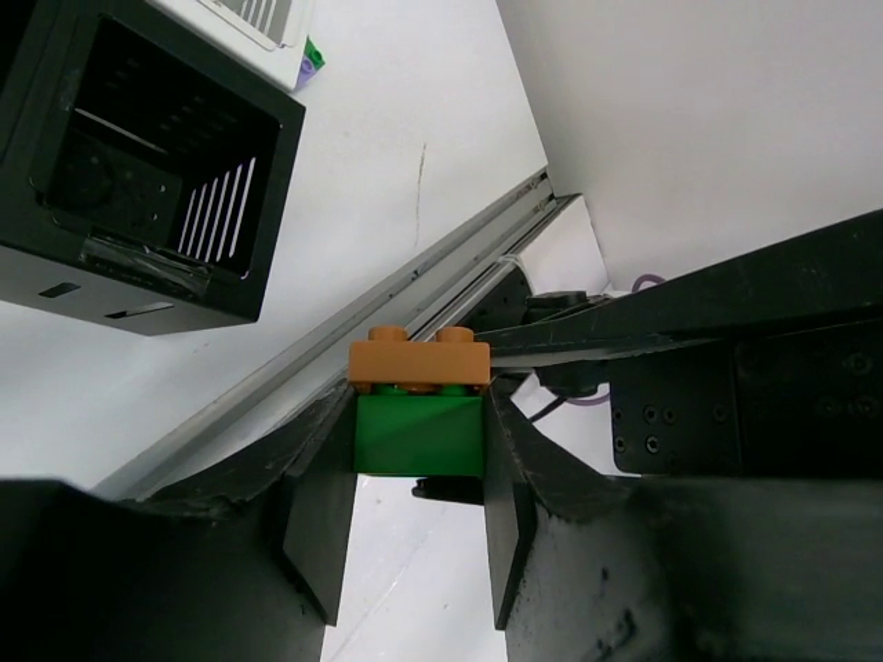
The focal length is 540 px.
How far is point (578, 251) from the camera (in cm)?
71.0
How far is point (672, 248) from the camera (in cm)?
69.7
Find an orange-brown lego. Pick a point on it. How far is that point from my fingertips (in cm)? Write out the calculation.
Where the fingertips would meet: pixel (419, 396), depth: about 14.9 cm
Orange-brown lego: pixel (455, 359), depth: about 12.5 cm
Forward = object depth - fingertip depth = 12.5 - 14.9 = -2.4 cm
Right of the fingertips: about 0.9 cm
Down from the fingertips: about -1.1 cm
Distance = sqrt(forward^2 + right^2 + down^2) = sqrt((-2.4)^2 + 0.9^2 + (-1.1)^2) = 2.8 cm
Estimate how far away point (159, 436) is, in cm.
32.2
